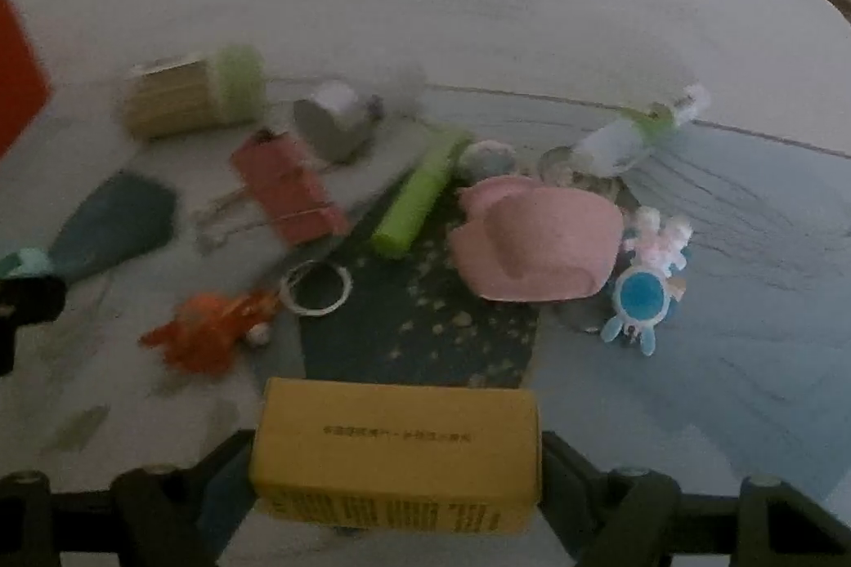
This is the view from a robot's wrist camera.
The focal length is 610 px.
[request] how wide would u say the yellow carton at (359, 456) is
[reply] Somewhere near 3.2 cm.
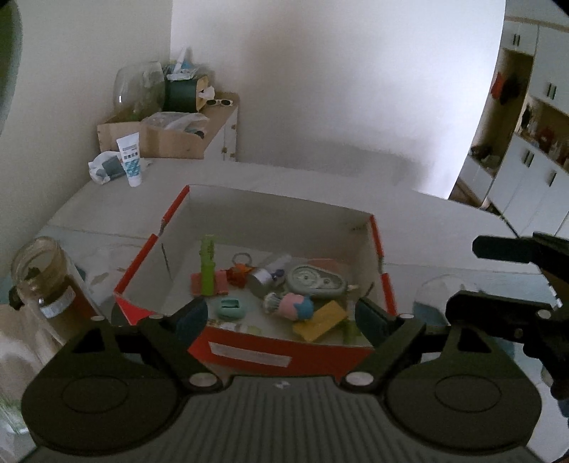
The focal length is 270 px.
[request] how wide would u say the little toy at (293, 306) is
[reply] Somewhere near 3.2 cm.
